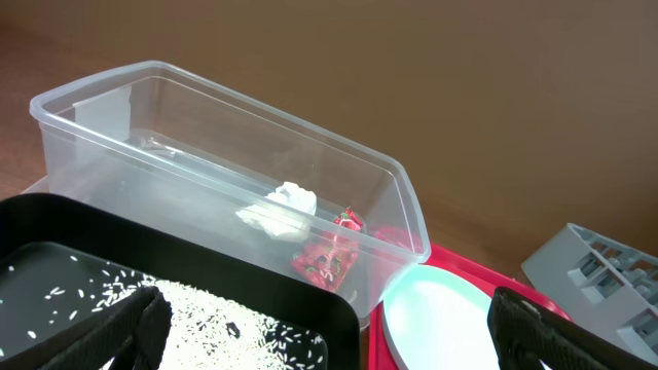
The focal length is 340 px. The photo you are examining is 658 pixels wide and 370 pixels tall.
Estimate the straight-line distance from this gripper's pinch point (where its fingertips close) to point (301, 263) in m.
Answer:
0.18

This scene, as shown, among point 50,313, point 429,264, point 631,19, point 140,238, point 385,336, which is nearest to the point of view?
point 50,313

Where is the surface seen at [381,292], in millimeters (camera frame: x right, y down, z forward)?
(44, 90, 282)

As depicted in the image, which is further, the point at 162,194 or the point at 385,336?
the point at 385,336

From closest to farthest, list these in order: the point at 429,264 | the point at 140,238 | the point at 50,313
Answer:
the point at 50,313
the point at 140,238
the point at 429,264

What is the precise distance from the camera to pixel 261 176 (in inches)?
17.12

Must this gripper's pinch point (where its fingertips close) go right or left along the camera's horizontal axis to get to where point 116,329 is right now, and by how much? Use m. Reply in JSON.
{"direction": "left", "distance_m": 0.046}

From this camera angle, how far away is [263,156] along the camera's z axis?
42.1 centimetres

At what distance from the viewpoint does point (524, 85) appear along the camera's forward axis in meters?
0.55

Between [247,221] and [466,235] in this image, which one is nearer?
[247,221]

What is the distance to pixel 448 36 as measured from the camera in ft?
1.70

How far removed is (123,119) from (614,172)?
79.0cm

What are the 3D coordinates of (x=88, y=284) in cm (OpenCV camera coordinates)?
(-17.7, 7.2, 24.3)

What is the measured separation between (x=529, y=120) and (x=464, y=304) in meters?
0.36

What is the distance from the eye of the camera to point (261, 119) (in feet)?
1.29

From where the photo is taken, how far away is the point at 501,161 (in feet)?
2.01

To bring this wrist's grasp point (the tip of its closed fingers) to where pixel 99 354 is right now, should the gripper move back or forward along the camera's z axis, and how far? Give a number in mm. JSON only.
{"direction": "back", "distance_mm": 27}

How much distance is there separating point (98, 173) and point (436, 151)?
1.705ft

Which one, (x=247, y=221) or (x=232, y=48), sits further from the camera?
(x=232, y=48)

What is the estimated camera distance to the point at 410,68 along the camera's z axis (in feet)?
1.78

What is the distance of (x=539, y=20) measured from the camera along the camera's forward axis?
0.50 m

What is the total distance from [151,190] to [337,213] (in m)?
0.25

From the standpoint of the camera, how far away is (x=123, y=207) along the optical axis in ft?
0.84

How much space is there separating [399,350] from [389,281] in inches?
2.56

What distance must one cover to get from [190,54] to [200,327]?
459 millimetres

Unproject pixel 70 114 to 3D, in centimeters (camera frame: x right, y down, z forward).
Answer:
(-20.2, -5.6, 25.7)

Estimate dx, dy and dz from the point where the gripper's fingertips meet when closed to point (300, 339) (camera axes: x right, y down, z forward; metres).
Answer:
(-0.023, 0.094, 0.182)
